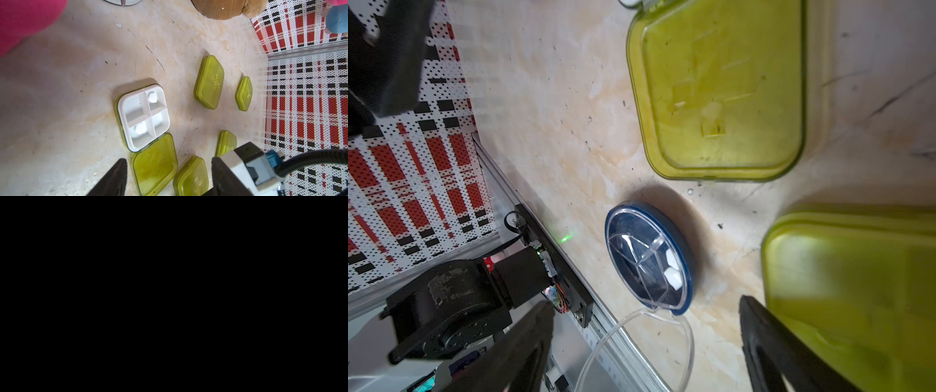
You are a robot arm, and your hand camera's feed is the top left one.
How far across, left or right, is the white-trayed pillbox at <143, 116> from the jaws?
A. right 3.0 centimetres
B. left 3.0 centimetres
B
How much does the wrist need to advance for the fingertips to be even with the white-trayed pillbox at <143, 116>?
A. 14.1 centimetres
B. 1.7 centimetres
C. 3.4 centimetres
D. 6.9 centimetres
D
